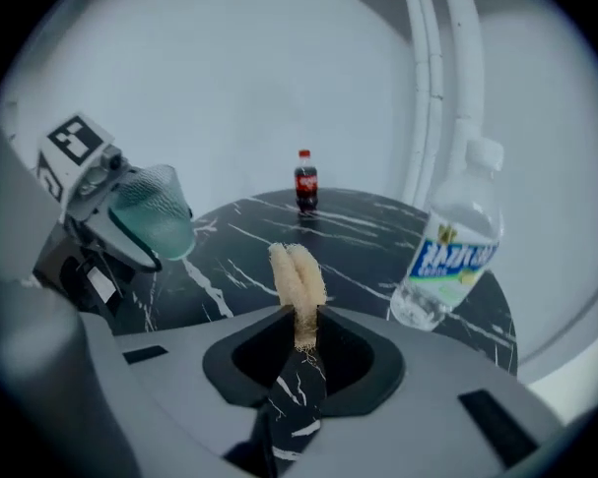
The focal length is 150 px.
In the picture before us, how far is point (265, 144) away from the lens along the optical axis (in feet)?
2.018

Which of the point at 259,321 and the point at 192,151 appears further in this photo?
the point at 192,151

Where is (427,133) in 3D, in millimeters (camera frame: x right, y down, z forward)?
(438, -362, 340)

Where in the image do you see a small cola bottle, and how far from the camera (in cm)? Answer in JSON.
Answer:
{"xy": [304, 182], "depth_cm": 35.5}

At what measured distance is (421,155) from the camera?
1.299 feet

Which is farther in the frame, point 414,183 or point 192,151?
point 192,151

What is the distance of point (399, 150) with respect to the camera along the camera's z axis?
0.663m

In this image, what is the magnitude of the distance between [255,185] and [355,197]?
50.1cm

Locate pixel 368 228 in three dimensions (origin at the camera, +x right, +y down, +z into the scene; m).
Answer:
(0.163, -0.023, 0.325)

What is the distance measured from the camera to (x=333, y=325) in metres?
0.082

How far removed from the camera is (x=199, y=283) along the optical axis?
224mm

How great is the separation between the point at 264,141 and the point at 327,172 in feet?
1.143

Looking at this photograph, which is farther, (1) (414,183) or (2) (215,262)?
(1) (414,183)

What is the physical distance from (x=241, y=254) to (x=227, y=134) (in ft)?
2.062

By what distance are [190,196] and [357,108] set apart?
3.216 feet

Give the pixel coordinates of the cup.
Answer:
[152,213]

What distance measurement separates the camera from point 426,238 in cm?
10.1

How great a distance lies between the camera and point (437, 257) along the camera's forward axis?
93mm

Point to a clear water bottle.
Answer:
[451, 253]

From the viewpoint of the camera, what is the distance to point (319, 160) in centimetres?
68.4

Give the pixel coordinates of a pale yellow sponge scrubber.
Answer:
[297,272]
